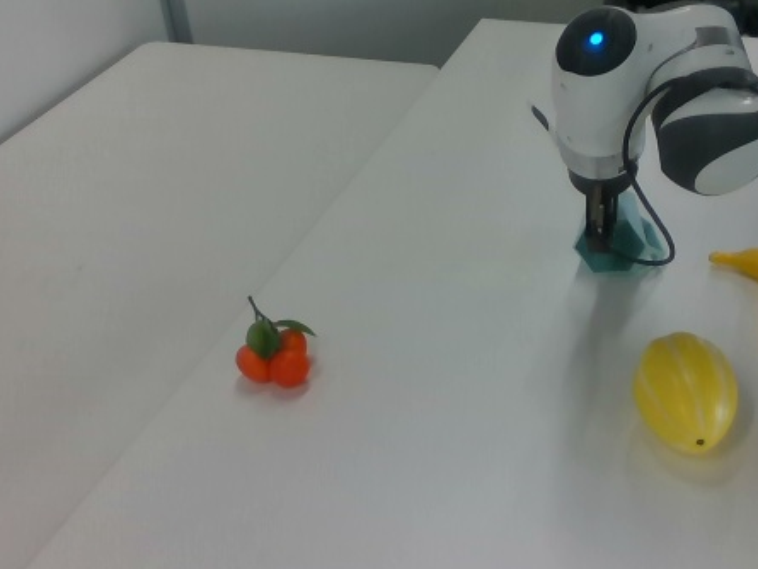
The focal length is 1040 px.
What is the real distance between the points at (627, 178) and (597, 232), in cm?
6.9
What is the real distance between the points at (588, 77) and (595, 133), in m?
0.079
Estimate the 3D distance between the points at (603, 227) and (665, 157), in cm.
19.1
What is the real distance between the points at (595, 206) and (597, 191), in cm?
3.6
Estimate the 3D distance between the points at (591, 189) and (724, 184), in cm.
19.6
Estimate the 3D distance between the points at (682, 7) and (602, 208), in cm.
24.6
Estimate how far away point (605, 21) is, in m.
0.904
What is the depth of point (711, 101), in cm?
89.3
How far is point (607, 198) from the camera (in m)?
1.097
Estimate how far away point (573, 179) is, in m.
1.095
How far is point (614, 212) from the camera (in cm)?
114.0
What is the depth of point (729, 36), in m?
0.925
